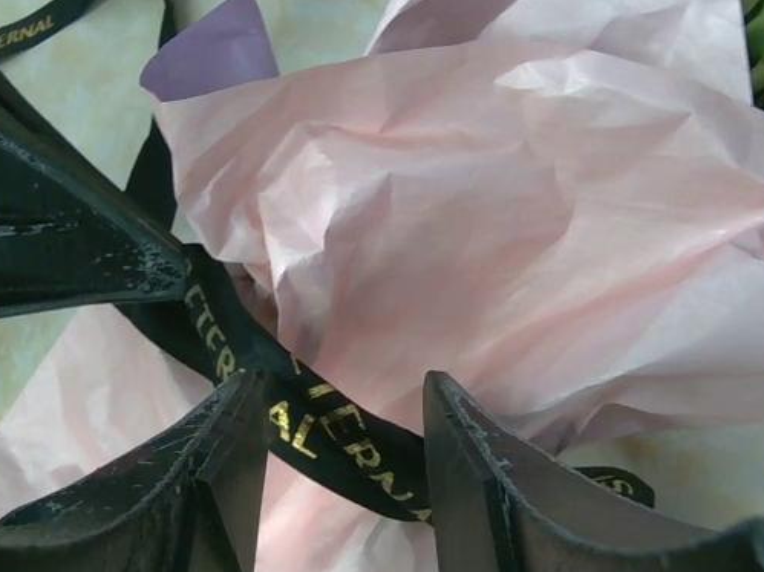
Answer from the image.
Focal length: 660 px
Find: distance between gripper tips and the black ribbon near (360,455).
0.7 inches in a straight line.
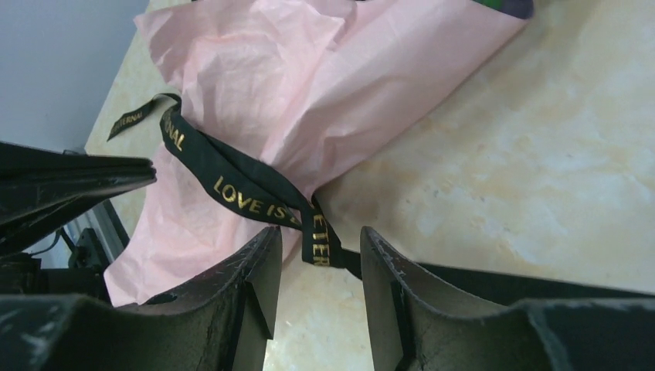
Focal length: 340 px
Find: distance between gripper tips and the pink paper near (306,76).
3.8 inches in a straight line.
